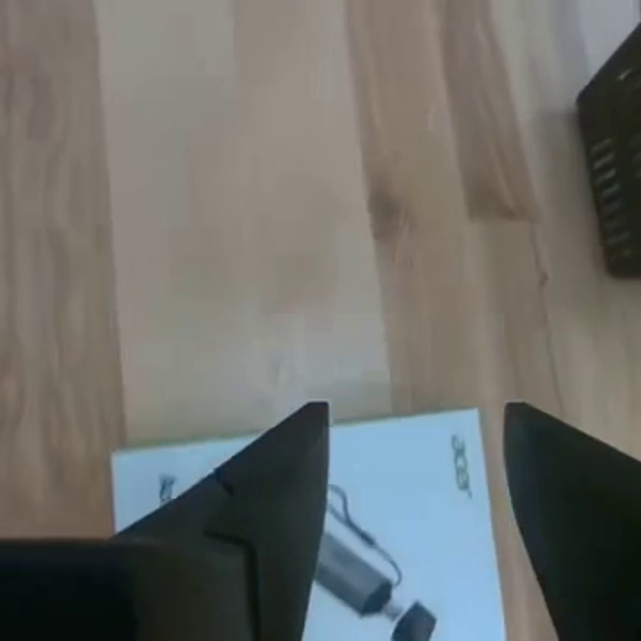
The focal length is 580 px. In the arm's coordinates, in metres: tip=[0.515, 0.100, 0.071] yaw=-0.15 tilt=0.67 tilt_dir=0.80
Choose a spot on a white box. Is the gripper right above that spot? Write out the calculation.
White box: at (406, 462)
Going straight down, the gripper lands at: (284, 420)
Offset right in the image ≈ 0.035 m
Offset up in the image ≈ -0.013 m
Image right, in the arm's axes = (cos(yaw), sin(yaw)) = (cos(-0.15), sin(-0.15)) = (0.989, -0.149)
Image up, in the arm's axes = (-sin(yaw), cos(yaw)) = (0.149, 0.989)
Move = offset right × image right + offset up × image up = 0.035 × (0.989, -0.149) + (-0.013) × (0.149, 0.989) = (0.033, -0.018) m
Goal = tip + move = (0.515, 0.100) + (0.033, -0.018) = (0.548, 0.082) m
Distance to move = √(0.033² + (-0.018)²) = 0.038 m
Lined up (within 0.02 m)? 0.038 ≥ 0.02, so no
